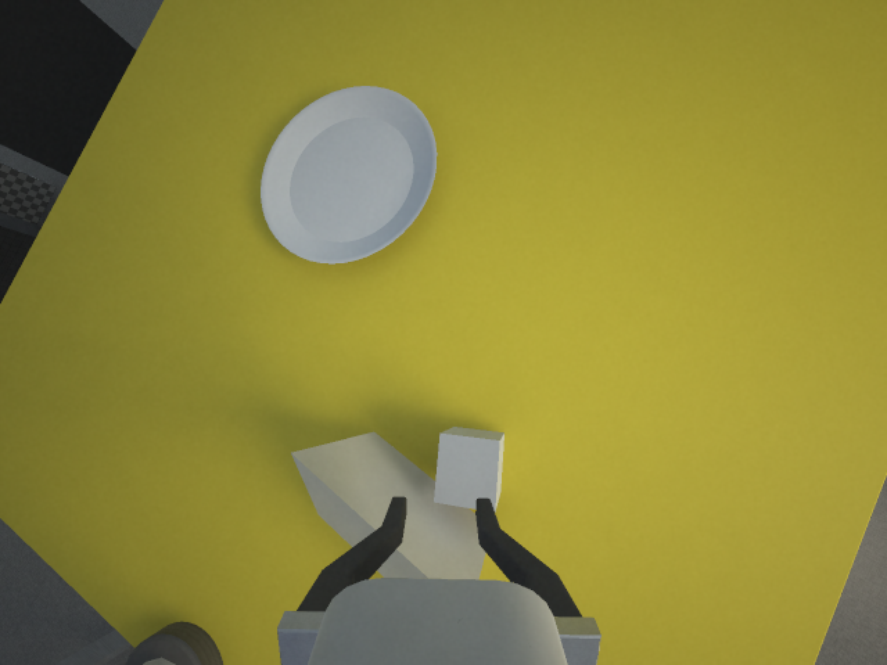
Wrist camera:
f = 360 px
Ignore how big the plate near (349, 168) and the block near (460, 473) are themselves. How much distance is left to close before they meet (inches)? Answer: 6 inches
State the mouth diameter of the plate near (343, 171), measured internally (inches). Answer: 7 inches
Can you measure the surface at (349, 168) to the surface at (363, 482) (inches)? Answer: 11 inches
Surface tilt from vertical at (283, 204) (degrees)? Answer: 66 degrees
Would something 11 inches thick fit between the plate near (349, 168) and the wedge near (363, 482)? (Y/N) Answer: N
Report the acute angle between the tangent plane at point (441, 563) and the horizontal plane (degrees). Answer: 90 degrees
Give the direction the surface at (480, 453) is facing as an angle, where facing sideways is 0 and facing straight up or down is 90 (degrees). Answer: 90 degrees
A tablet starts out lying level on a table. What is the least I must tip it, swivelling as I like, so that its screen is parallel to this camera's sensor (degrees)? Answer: 16 degrees
